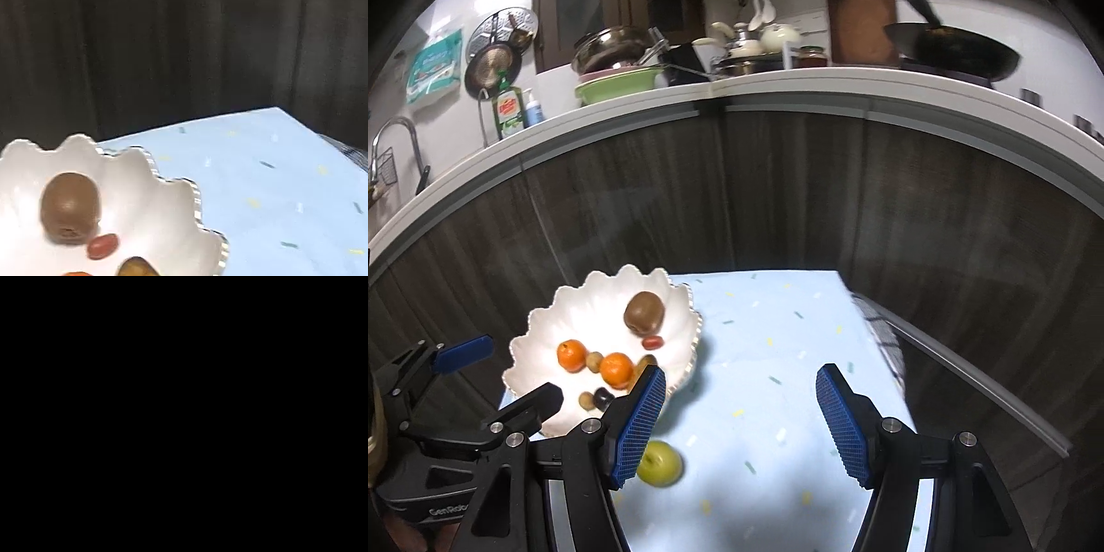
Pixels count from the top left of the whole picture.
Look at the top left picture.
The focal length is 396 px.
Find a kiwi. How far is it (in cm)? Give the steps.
Pixel: (69, 206)
Endpoints: (39, 208), (100, 208)
Size in pixels = 100 - 39 = 61 px
Real size: about 5.4 cm
Depth = focal length * real size / size in pixels = 396 * 5.4 / 61 = 35.1 cm
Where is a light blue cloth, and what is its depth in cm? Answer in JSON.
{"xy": [288, 208], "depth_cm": 38.2}
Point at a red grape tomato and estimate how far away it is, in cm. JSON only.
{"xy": [102, 247], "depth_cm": 33.8}
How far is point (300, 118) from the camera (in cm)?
54.6
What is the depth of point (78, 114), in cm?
74.3
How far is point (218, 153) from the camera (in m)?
0.45
